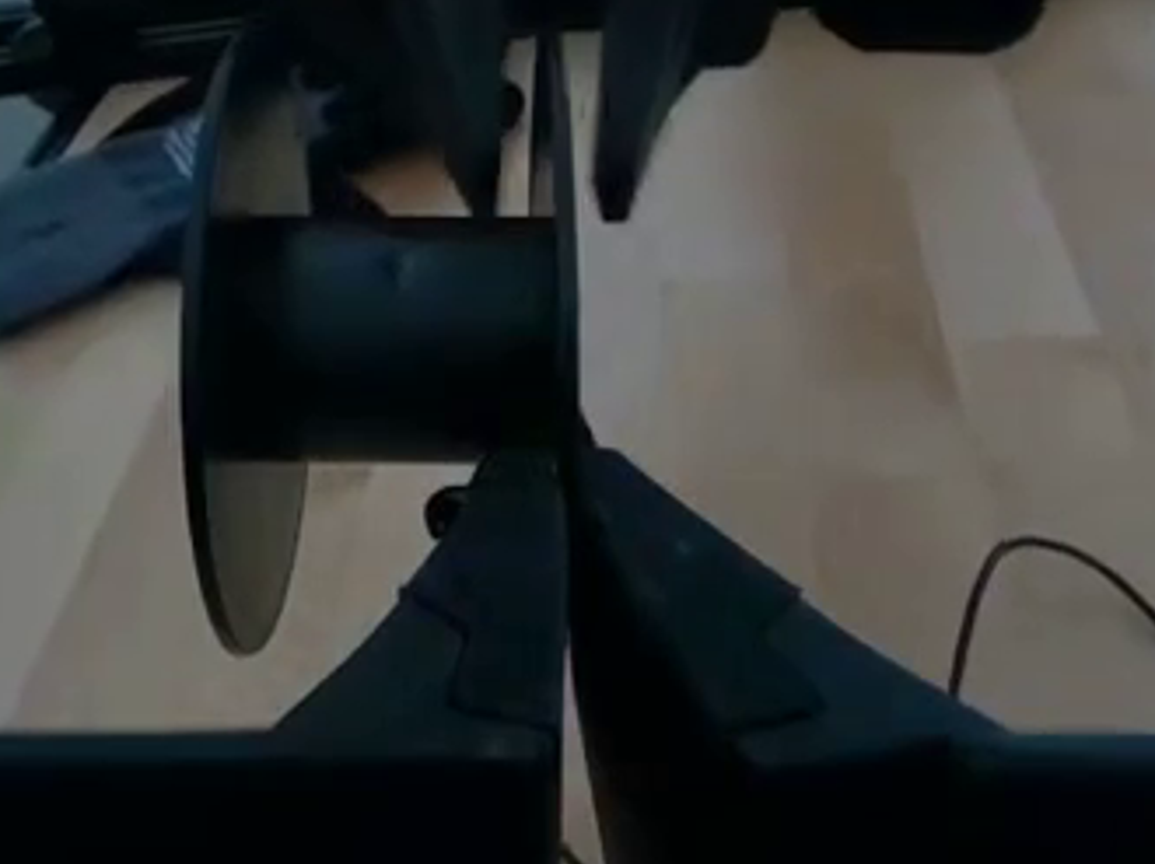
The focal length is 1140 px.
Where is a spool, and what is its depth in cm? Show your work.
Position in the image: (379, 330)
Edges: (183, 335), (575, 335)
Size in pixels = 575 - 183 = 392 px
True size ≈ 3.9 cm
Depth = focal length × true size / size in pixels = 1140 × 3.9 / 392 = 11.3 cm
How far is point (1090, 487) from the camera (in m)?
0.29
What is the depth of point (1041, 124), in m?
0.42
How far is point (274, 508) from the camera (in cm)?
13.2
